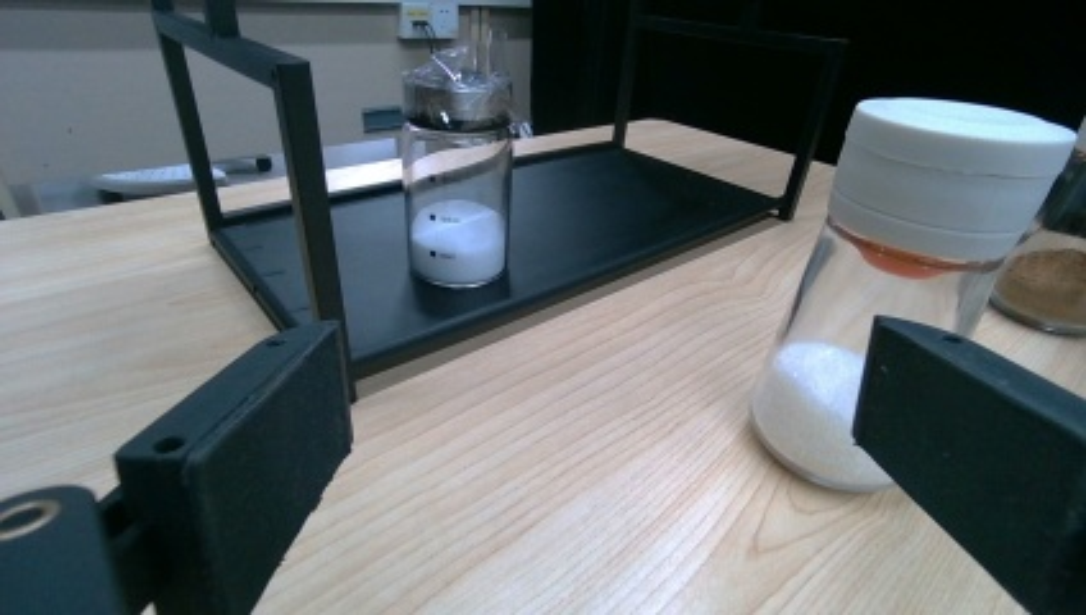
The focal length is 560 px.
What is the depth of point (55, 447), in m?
0.253
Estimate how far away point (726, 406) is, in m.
0.301
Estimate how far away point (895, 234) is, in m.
0.198
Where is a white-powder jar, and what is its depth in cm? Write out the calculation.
Position in the image: (897, 280)
Opposite edges: (793, 470), (975, 105)
Size in the image = sqrt((975 - 793)**2 + (470 - 105)**2) = 408 px
Physical size ~ 16.5 cm
Distance from the camera = focal length * physical size / size in the image = 560 * 16.5 / 408 = 22.6 cm
